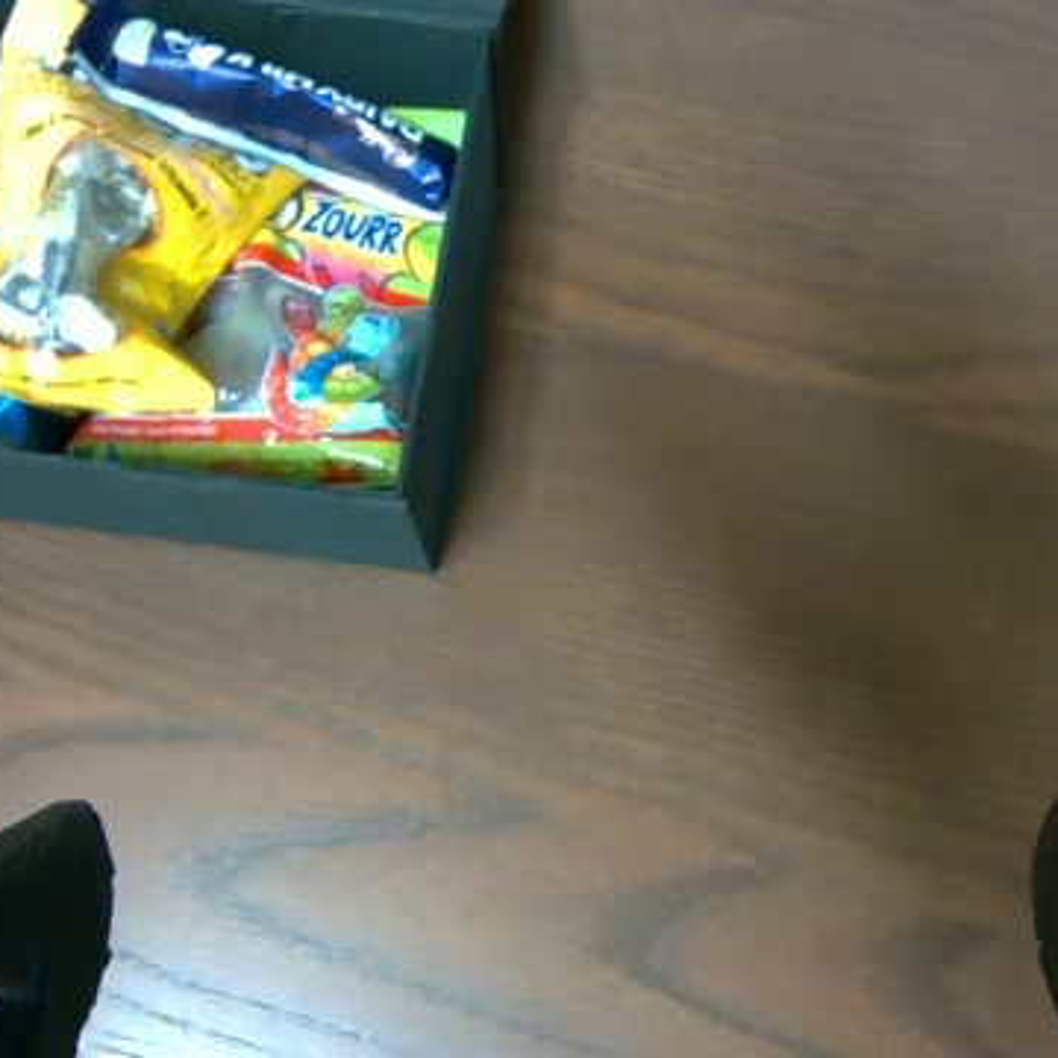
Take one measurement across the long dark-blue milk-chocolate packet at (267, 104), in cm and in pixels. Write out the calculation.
True size ≈ 3.1 cm
Endpoints: (249, 150), (282, 69)
Size in the image = √((282 - 249)² + (150 - 69)²) = 87 px
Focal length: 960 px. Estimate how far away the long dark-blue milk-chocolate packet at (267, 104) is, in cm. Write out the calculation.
Distance = focal length · true size / size in the image = 960 · 3.1 / 87 = 34.2 cm
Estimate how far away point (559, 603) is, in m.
0.346
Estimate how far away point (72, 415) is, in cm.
32.7
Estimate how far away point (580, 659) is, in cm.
34.0
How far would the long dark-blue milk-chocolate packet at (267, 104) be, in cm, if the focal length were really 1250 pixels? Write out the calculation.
Distance = focal length · true size / size in the image = 1250 · 3.1 / 87 = 44.5 cm
